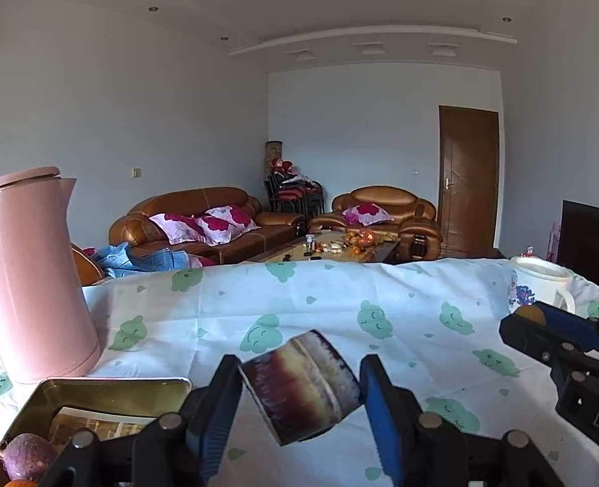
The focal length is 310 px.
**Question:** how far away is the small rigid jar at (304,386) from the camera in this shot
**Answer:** 9.1cm.

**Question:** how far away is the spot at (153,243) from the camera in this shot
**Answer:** 219.3cm.

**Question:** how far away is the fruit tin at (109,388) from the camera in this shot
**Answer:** 19.2cm.

